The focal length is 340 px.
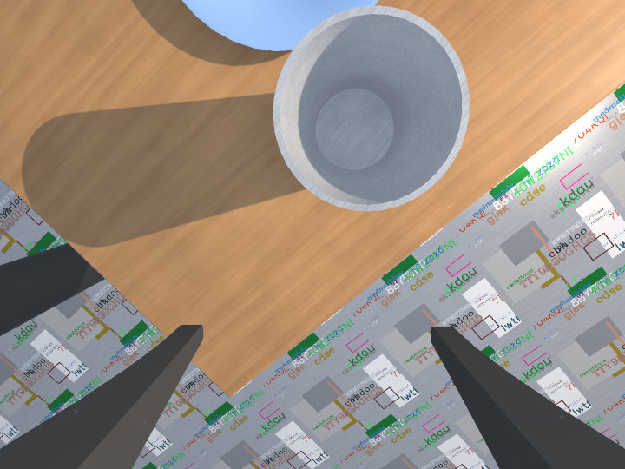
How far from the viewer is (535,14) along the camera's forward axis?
0.209m

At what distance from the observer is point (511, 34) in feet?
0.694

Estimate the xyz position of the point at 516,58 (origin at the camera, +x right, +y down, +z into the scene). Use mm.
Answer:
(129, -111, 215)

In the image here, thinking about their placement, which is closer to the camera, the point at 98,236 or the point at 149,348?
the point at 98,236

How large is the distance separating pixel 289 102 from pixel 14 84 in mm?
210

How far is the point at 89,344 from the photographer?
1.109 meters

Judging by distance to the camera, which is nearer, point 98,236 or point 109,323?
point 98,236

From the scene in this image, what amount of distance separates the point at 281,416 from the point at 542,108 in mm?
1174

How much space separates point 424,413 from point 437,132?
3.875 feet

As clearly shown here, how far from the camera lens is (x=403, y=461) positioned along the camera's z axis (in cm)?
115.6

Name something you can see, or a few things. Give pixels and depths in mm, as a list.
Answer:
- cup (371,108): 221 mm

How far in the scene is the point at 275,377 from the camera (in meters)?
1.106

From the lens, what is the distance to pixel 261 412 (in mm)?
1138

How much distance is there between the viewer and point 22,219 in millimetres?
1025

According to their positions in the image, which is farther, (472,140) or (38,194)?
(38,194)

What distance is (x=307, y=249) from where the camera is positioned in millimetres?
248

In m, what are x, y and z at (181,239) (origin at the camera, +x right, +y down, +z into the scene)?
(-0.096, 0.004, 0.250)

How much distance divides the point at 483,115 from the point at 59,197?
30.0 cm
